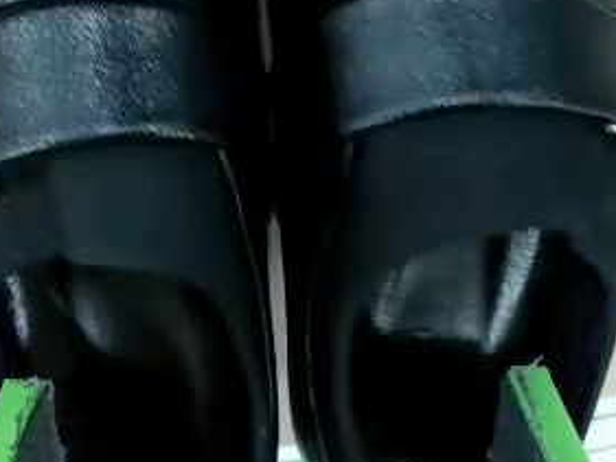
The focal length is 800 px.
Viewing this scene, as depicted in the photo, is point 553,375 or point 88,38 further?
point 553,375

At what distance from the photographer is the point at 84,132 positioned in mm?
111

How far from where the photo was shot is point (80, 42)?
11.1cm

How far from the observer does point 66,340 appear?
137 millimetres

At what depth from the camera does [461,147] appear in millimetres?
117

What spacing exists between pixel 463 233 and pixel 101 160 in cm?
5.5

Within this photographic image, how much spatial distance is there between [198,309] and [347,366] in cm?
2.9

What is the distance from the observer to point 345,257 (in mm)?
128

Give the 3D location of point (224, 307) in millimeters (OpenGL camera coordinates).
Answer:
(-13, -12, -123)

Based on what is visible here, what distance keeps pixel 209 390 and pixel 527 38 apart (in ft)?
0.27

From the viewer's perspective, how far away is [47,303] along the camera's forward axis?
13.4 centimetres

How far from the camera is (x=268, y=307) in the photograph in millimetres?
137

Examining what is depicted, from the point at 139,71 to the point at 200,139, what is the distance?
1.3 cm

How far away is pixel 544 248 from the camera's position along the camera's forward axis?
133 millimetres

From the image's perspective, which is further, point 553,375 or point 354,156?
point 553,375

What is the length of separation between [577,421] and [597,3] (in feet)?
0.27

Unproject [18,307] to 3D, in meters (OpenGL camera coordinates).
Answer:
(-0.051, -0.014, -0.134)

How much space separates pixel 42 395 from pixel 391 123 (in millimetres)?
74

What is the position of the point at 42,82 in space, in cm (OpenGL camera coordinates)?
(-3.9, 2.2, -11.2)

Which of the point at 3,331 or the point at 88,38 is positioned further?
the point at 3,331

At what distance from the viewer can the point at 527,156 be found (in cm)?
11.8
